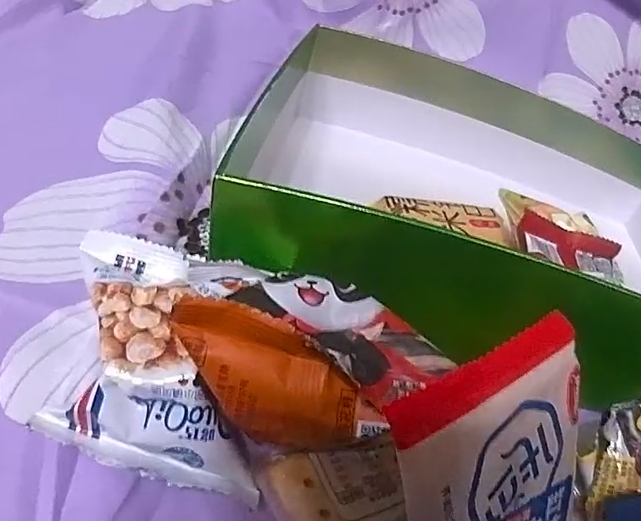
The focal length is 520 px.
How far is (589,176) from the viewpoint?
0.343 metres

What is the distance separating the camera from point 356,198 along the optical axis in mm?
292

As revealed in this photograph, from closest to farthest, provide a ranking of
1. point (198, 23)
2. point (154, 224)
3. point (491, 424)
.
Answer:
point (491, 424) < point (154, 224) < point (198, 23)

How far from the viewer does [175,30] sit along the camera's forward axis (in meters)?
0.424

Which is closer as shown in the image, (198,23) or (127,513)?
(127,513)

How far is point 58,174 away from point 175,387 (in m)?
0.183

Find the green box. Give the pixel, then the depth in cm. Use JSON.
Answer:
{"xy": [496, 291], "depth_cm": 17.4}

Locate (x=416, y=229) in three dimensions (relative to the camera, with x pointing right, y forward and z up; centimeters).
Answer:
(3.0, 16.3, 1.0)

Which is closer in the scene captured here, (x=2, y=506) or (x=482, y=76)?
(x=2, y=506)

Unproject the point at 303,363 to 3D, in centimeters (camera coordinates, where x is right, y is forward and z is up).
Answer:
(-0.4, 12.8, -2.5)

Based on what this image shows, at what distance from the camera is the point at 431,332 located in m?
0.192

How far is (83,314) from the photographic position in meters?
0.196

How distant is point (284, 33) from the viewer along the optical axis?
0.490m

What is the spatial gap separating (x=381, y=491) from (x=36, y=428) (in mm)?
117

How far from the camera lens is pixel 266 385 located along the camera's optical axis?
127 millimetres

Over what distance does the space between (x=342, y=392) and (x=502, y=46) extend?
0.526 metres

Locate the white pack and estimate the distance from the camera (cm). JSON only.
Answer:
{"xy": [496, 486], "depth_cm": 11.4}

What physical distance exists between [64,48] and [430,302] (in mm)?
377

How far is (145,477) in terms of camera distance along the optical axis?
0.481 ft
